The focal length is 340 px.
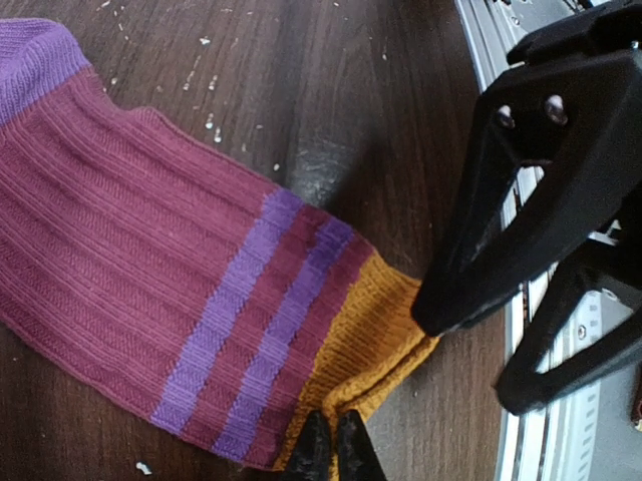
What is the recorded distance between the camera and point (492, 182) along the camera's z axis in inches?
3.51

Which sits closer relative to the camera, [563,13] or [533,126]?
[533,126]

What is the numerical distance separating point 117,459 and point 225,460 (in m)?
0.033

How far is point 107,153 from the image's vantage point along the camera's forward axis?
0.276 feet

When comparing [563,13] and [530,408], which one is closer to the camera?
[530,408]

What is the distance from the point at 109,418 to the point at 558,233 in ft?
0.403

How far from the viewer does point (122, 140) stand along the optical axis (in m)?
0.087

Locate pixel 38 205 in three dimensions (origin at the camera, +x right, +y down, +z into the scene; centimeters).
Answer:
(-8.4, -1.3, 7.2)

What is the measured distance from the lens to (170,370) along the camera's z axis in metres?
0.082

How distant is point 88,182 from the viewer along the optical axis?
0.080 metres

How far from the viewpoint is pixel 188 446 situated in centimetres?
8.3

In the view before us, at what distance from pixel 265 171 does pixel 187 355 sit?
2.50 inches

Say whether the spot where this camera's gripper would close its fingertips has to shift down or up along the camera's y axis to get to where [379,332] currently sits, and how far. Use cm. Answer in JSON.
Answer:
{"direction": "up", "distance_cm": 2.6}

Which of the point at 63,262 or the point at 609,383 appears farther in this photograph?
the point at 609,383

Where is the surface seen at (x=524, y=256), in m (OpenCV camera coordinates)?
(0.040, 0.001, 0.062)

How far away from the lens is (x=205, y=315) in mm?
90

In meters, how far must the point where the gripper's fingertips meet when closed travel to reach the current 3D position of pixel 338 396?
0.010

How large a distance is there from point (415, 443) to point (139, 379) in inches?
4.04

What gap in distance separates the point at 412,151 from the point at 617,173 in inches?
3.89

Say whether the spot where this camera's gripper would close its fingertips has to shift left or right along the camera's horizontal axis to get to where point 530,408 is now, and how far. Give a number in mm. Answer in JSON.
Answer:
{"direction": "right", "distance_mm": 61}

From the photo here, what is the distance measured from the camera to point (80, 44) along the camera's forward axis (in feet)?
0.285

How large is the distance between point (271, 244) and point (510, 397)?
92mm

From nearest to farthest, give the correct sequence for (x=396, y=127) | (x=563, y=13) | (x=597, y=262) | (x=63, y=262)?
(x=63, y=262) < (x=597, y=262) < (x=396, y=127) < (x=563, y=13)

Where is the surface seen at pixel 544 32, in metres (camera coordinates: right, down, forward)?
(0.071, -0.073, 0.081)

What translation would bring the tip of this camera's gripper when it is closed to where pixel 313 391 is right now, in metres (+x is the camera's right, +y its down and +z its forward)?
(-0.006, -0.009, 0.005)

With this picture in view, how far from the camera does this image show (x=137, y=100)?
9.5 centimetres

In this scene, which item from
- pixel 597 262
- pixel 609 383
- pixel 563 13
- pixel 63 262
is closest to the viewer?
pixel 63 262
